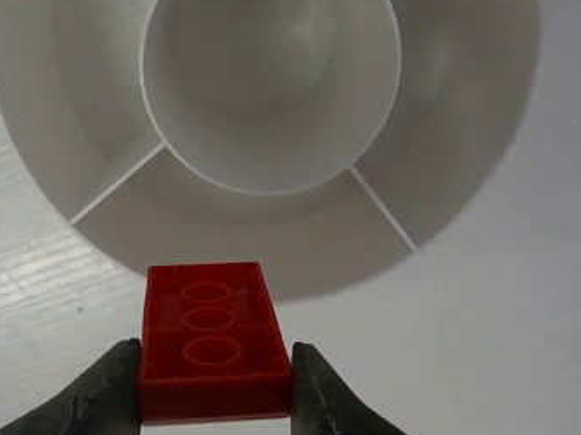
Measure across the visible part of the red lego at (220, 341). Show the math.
Actual size ≈ 3.1 cm
Edge pixels: (144, 345), (282, 339)
Size in pixels = √((282 − 144)² + (345 − 339)²) = 138 px
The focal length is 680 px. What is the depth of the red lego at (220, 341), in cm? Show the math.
Distance from the camera = focal length × actual size ÷ size in pixels = 680 × 3.1 ÷ 138 = 15.3 cm
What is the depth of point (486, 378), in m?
0.338
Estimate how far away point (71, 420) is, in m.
0.098
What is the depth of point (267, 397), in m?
0.139
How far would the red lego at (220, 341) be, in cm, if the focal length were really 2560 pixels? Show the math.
Distance from the camera = focal length × actual size ÷ size in pixels = 2560 × 3.1 ÷ 138 = 57.5 cm
